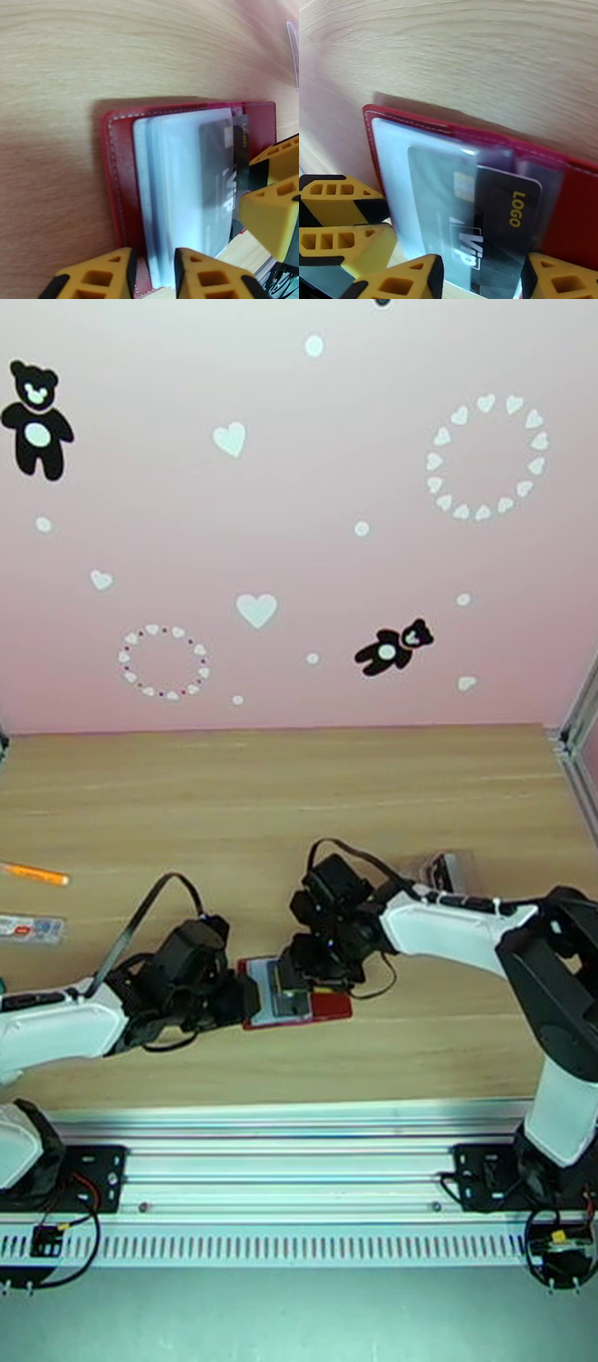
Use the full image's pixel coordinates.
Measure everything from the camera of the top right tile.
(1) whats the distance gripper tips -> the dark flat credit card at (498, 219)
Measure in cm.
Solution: 2.5
